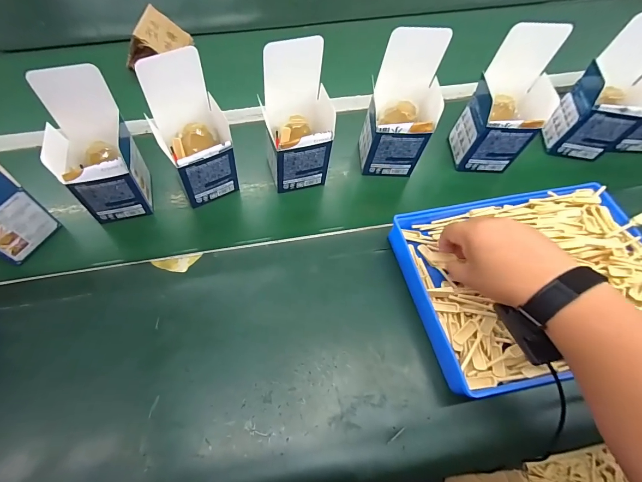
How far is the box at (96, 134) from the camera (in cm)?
42.9
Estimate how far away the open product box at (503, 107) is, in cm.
47.4
